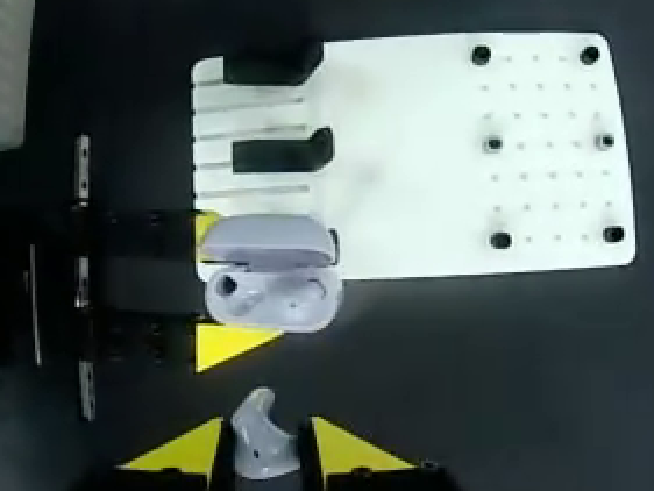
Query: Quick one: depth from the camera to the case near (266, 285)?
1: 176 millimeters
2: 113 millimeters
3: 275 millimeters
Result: 1: 176 millimeters
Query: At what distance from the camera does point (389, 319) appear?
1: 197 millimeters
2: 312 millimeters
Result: 2: 312 millimeters
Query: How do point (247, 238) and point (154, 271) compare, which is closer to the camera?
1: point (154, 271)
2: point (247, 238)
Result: 2: point (247, 238)
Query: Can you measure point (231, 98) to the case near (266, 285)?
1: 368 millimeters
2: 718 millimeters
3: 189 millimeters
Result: 3: 189 millimeters
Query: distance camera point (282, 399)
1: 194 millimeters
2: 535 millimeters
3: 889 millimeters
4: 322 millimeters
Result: 4: 322 millimeters
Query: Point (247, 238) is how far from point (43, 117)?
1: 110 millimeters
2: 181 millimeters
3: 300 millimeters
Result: 3: 300 millimeters
